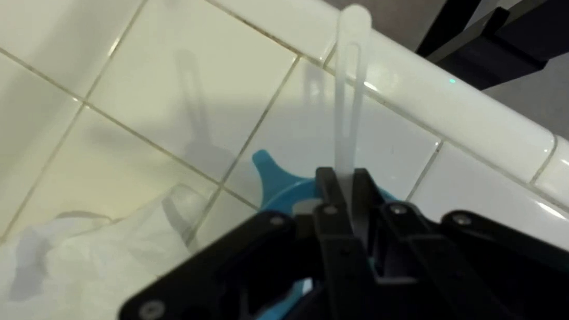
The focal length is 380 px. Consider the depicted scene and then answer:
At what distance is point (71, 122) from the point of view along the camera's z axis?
26.2 cm

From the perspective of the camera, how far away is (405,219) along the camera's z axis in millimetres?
123

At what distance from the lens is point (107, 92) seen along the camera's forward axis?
262 mm

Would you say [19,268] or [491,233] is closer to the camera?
[491,233]

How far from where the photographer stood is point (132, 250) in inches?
9.08

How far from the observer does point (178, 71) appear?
0.261 m

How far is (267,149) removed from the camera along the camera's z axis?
0.854 ft

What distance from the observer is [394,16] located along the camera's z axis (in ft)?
3.936

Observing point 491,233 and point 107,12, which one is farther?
point 107,12

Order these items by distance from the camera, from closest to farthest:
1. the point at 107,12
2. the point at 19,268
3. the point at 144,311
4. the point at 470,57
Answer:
the point at 144,311
the point at 19,268
the point at 107,12
the point at 470,57

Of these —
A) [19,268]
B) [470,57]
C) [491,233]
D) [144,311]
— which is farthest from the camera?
[470,57]

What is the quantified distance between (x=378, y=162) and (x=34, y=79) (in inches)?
9.64

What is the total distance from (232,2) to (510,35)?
44.0cm

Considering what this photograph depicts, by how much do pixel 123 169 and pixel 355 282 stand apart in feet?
0.713

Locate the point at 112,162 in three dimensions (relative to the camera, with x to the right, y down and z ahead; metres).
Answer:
(-0.119, 0.002, 0.262)

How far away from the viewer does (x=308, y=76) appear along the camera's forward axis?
0.259 meters

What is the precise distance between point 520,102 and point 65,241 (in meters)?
1.319

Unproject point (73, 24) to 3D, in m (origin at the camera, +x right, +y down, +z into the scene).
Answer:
(-0.148, -0.095, 0.262)

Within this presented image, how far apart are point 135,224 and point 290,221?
144 millimetres

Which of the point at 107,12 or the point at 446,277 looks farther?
the point at 107,12

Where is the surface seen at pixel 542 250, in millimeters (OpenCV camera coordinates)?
(70, 25, 107)

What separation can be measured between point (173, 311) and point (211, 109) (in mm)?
191

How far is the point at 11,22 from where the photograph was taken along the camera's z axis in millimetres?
263
